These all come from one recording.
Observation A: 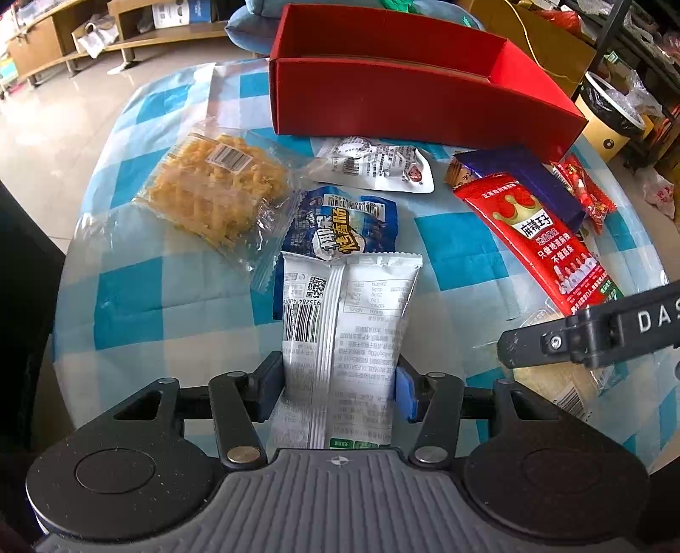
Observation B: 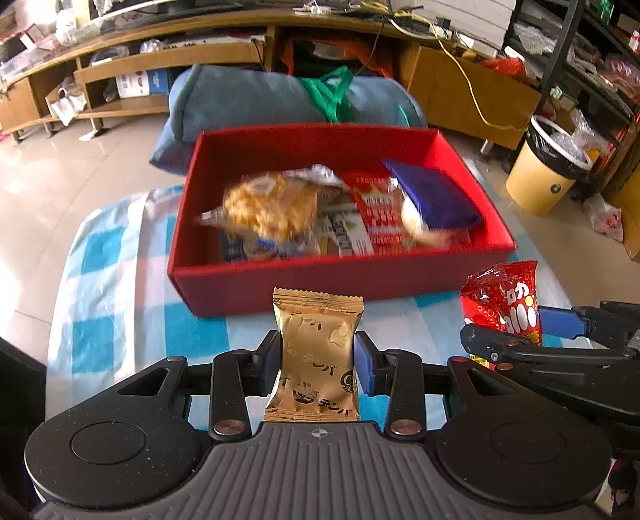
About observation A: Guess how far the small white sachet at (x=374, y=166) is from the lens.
Depth: 204 millimetres.
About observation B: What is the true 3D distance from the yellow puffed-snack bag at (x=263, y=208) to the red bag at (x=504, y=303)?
I'd say 179 millimetres.
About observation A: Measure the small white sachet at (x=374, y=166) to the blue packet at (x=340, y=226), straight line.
I get 61 millimetres.
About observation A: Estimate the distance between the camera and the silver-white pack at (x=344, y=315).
Roughly 137 millimetres.
